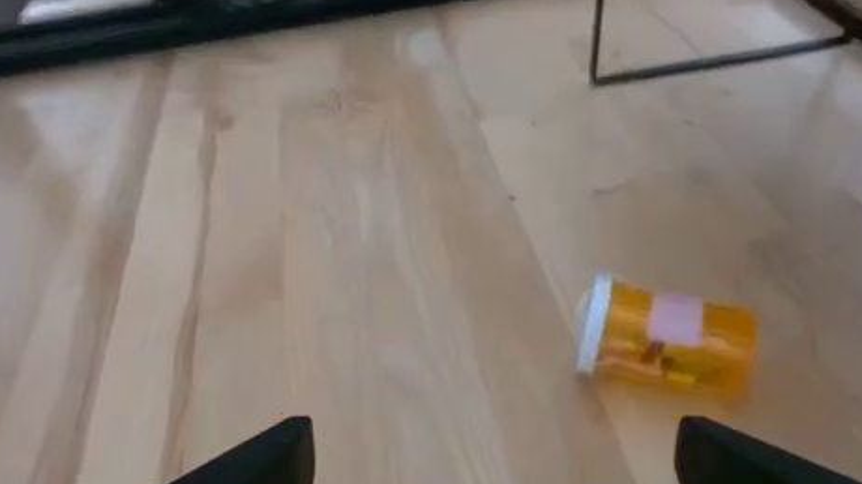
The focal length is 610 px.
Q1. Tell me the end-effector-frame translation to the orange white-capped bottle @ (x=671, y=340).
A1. Right 86 millimeters; down 34 millimeters; forward 136 millimeters

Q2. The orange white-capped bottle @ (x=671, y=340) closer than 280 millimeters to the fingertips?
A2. Yep

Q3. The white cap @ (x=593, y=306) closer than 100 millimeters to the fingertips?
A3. Nope

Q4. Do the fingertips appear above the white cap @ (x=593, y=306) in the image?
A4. Nope

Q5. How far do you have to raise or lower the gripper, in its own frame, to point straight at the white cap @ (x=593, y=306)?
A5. Down 23 millimeters

